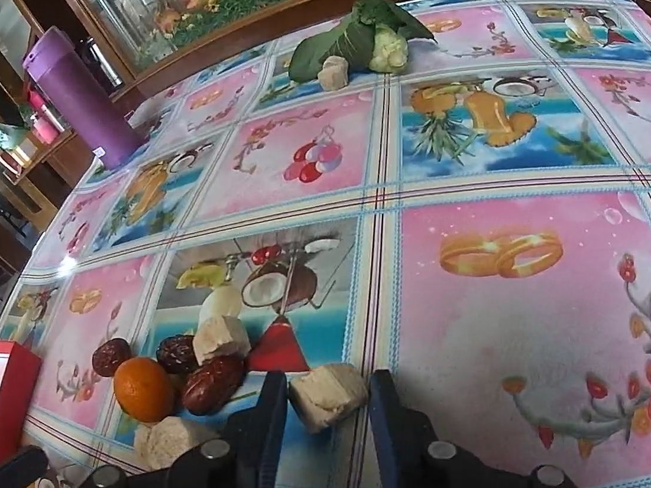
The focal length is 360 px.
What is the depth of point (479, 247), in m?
0.145
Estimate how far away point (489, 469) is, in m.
0.072
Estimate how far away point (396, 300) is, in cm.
14.7
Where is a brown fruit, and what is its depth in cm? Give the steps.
Pixel: (209, 388)
Endpoints: (197, 369), (230, 397)
Span in the image = √((230 − 197)² + (397 − 369)²) = 43 px
Actual span ≈ 1.8 cm
Depth = focal length × actual span / span in the image = 360 × 1.8 / 43 = 15.1 cm
